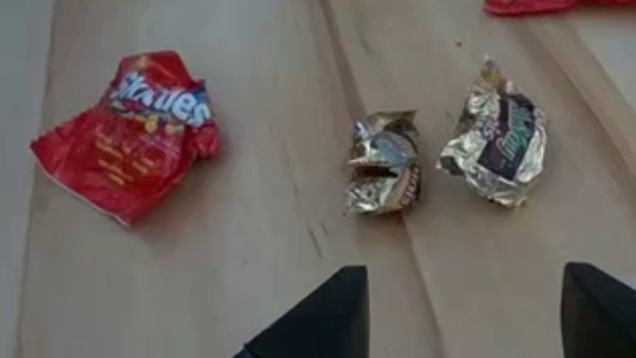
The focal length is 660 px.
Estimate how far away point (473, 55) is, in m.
0.270
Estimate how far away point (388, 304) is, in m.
0.208
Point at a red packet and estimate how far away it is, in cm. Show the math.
Location: (130, 132)
Endpoints: (74, 193), (198, 80)
Apparent size = sqrt((198 - 74)^2 + (193 - 80)^2) = 168 px
Real size: about 6.5 cm
Distance = focal length * real size / apparent size = 660 * 6.5 / 168 = 25.5 cm
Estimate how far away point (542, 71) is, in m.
0.258
